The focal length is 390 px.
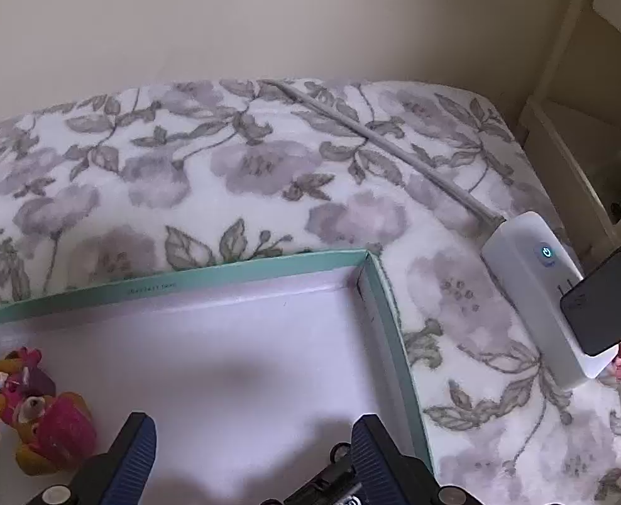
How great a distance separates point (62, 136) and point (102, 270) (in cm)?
16.6

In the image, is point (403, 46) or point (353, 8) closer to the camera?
point (353, 8)

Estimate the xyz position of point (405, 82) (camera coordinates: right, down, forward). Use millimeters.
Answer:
(102, -178, 367)

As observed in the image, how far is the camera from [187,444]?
162 mm

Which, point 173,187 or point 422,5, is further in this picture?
point 422,5

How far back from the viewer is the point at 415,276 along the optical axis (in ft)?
0.767

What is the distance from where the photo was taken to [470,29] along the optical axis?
344mm

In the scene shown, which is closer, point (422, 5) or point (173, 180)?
point (173, 180)

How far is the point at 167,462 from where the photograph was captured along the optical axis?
0.155m

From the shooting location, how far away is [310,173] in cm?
27.2

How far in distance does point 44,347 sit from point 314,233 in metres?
0.178

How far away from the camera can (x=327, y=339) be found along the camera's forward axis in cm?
20.2

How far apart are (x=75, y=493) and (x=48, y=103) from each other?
404 mm

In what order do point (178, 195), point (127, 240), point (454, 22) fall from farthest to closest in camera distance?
1. point (454, 22)
2. point (178, 195)
3. point (127, 240)

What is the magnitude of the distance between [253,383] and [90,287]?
3.87 inches

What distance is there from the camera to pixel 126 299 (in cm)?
18.7

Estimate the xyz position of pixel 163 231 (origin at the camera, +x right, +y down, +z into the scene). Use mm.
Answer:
(-92, -15, 234)

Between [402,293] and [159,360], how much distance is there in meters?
0.143

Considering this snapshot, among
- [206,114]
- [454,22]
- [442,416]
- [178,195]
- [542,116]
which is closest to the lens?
[442,416]

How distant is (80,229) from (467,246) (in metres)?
0.264

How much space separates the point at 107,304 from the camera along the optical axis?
18.5cm

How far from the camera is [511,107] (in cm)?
42.2

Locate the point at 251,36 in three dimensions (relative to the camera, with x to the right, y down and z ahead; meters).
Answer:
(-0.048, -0.211, 0.330)
